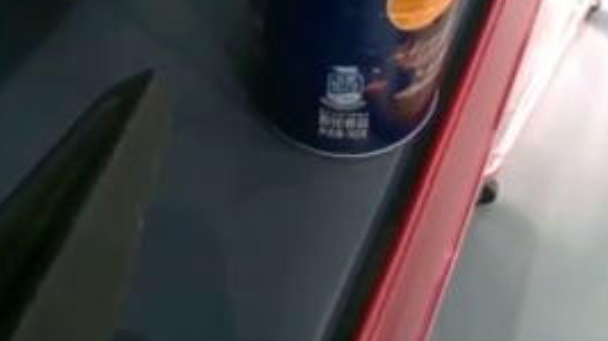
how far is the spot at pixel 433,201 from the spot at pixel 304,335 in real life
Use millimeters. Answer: around 67 millimeters
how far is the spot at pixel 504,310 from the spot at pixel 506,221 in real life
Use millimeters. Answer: around 171 millimeters
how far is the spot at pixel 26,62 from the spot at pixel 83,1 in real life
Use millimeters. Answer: around 33 millimeters
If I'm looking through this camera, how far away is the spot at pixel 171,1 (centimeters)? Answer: around 29.3 centimeters
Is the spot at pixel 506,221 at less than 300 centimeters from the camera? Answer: yep
